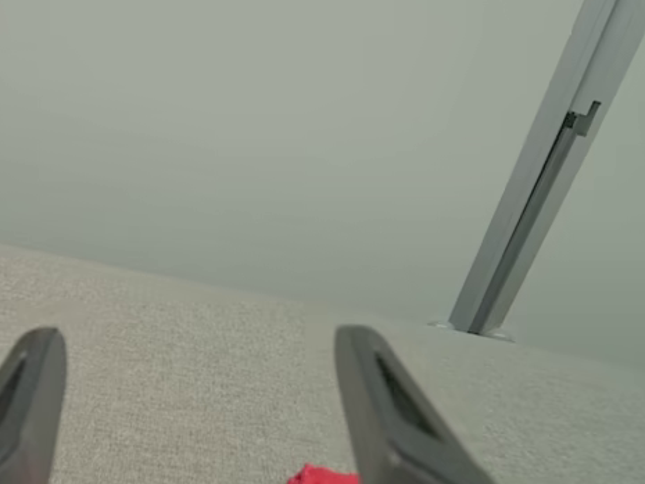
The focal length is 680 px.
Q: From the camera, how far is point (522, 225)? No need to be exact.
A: 73 cm.
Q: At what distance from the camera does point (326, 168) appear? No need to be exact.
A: 66 cm.
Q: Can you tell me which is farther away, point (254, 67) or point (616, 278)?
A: Point (616, 278).
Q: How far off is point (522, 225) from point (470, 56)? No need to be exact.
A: 19 cm.
